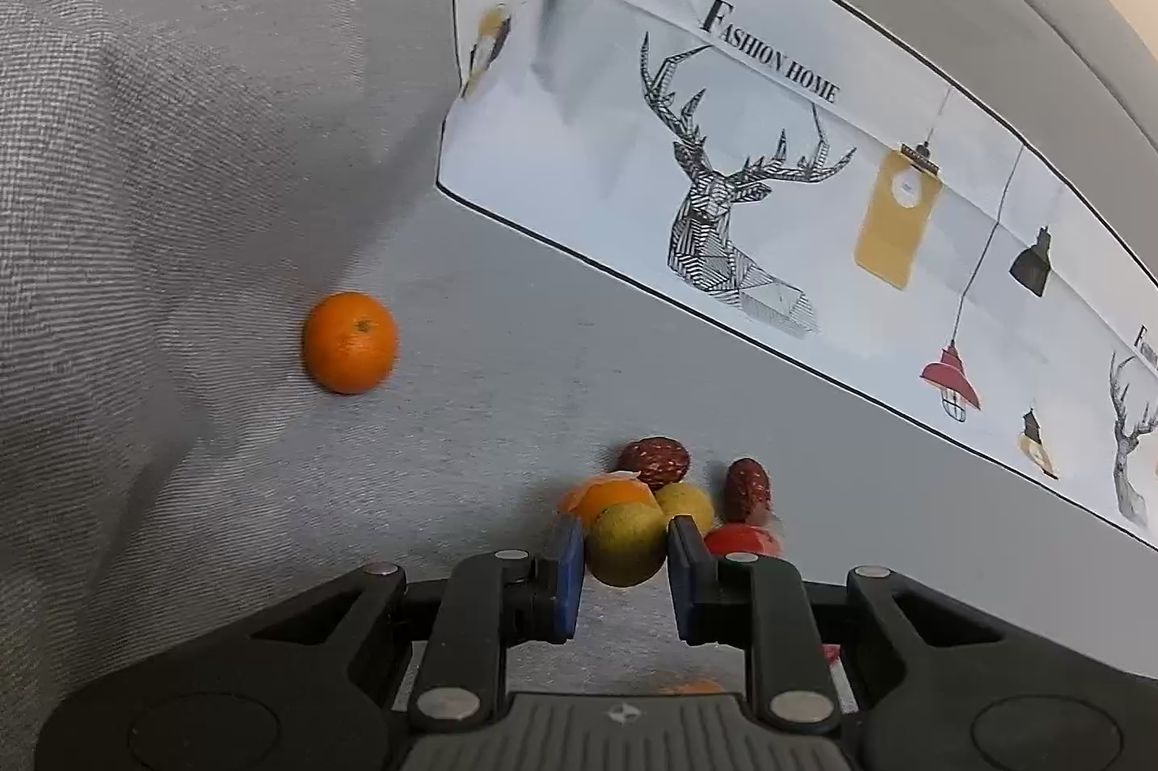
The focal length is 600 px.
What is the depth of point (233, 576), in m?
0.147
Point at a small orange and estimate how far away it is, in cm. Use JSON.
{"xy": [347, 337], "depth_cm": 19.8}
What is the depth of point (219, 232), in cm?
12.5
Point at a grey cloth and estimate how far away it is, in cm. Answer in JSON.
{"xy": [231, 72], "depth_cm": 10.5}
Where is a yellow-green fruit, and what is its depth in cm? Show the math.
Location: (626, 538)
Edge pixels: (625, 503), (625, 587)
Size in the image = 587 - 503 = 84 px
True size ≈ 2.2 cm
Depth = focal length * true size / size in the image = 600 * 2.2 / 84 = 15.7 cm
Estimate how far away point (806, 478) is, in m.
0.308
